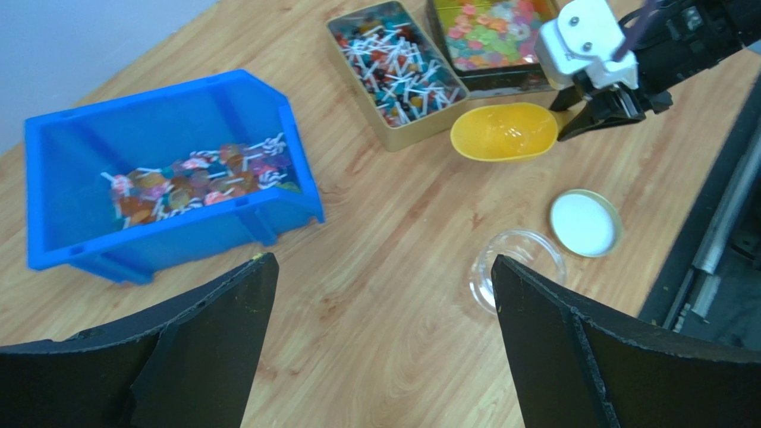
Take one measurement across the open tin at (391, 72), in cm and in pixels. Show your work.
True size: about 12.8 cm
Edges: (355, 96), (435, 44)
Apparent size = sqrt((435 - 355)^2 + (96 - 44)^2) = 95 px
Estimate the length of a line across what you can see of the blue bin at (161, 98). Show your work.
True size: about 17.4 cm
Edges: (142, 93), (182, 263)
Apparent size = sqrt((182 - 142)^2 + (263 - 93)^2) = 175 px
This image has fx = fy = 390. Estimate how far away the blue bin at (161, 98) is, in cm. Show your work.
Distance = focal length * true size / apparent size = 390 * 17.4 / 175 = 38.8 cm
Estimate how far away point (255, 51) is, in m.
0.543
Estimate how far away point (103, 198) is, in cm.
41.6
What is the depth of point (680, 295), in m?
0.442
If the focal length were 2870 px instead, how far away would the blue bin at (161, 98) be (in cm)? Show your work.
Distance = focal length * true size / apparent size = 2870 * 17.4 / 175 = 285.4 cm
